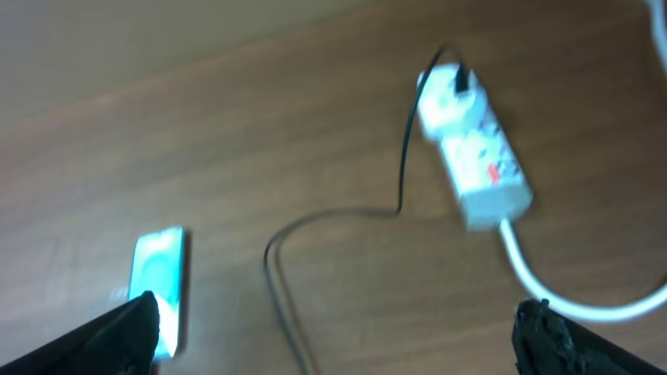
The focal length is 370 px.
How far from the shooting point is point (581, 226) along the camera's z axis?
35.2cm

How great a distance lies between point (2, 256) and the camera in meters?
0.524

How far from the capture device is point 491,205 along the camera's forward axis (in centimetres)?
36.4

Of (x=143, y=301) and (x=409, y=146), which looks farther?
(x=409, y=146)

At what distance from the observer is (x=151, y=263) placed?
17.52 inches

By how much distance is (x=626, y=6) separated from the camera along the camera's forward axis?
47.0 centimetres

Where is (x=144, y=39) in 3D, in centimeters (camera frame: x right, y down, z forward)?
(-30.4, -24.0, 59.0)

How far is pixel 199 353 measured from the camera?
38.4cm

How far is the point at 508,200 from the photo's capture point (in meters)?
0.361

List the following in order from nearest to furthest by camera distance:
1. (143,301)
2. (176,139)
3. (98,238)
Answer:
(143,301), (98,238), (176,139)

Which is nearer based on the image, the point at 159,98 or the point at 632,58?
the point at 632,58

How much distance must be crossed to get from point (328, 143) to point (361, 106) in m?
0.071

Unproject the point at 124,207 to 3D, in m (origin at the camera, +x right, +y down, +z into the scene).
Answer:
(-0.289, 0.027, 0.511)

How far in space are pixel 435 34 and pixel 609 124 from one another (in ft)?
0.837

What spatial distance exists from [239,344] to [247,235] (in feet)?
0.396

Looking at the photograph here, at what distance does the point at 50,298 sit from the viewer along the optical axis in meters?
0.466

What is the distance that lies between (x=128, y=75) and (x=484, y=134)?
0.594m

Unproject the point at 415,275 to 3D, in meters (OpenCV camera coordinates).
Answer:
(0.082, 0.088, 0.370)

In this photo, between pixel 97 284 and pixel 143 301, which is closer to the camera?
pixel 143 301

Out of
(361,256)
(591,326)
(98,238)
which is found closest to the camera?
(591,326)

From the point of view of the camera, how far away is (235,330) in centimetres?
38.8

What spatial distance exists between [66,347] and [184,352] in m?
0.370

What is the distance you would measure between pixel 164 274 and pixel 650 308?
0.481m
